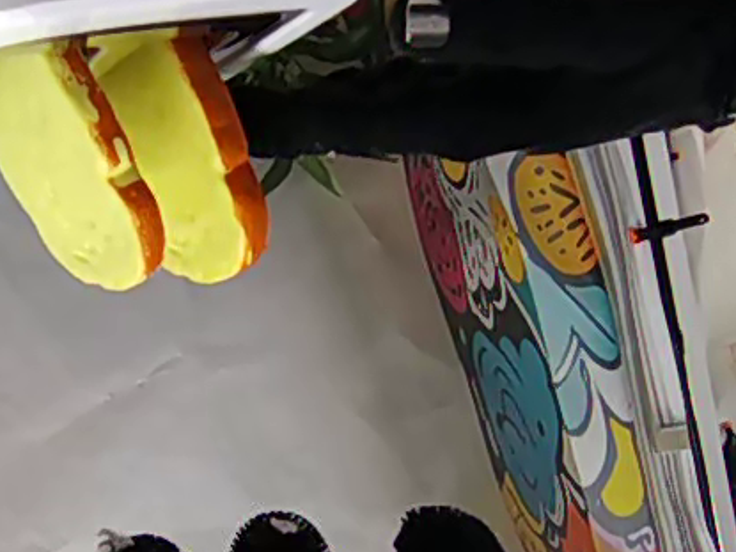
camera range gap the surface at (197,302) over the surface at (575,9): 0.699 metres.
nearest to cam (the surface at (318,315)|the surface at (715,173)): The surface at (318,315).
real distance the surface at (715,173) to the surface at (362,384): 1.837 metres.
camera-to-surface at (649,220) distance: 1.441 metres.
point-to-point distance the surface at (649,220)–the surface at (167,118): 1.222 metres.
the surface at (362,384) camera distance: 1.116 metres.
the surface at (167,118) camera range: 0.312 metres.
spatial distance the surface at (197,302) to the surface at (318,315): 0.147 metres.
